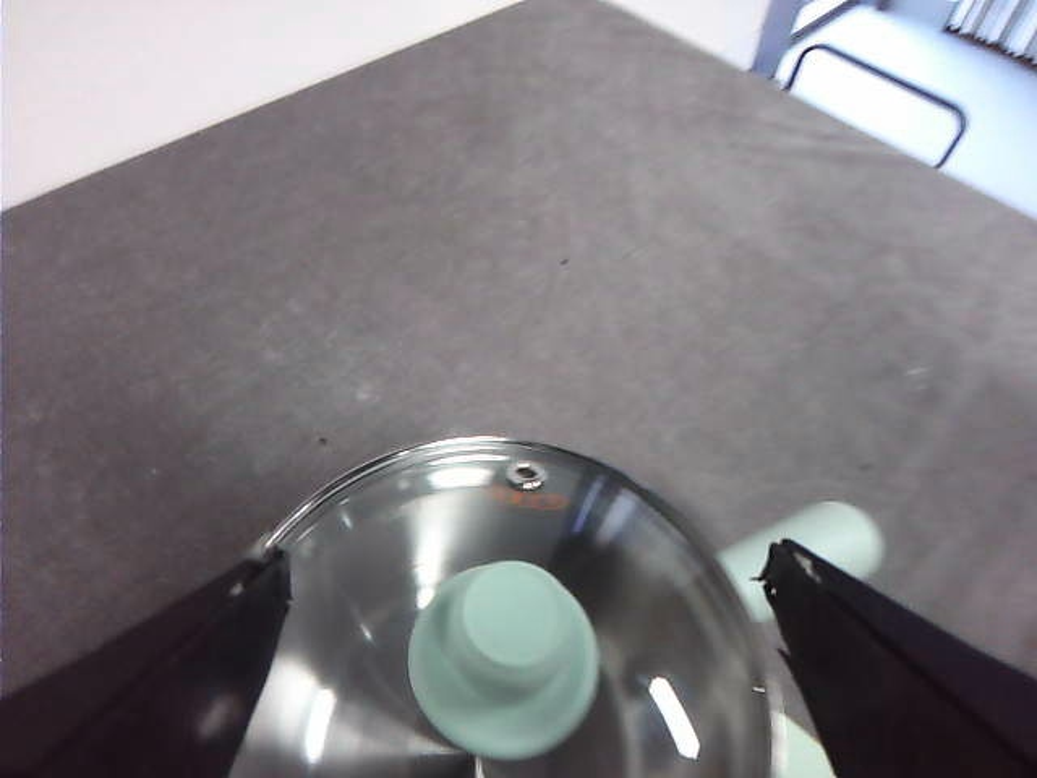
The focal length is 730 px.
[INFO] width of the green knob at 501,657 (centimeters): 5
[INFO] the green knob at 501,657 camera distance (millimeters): 172
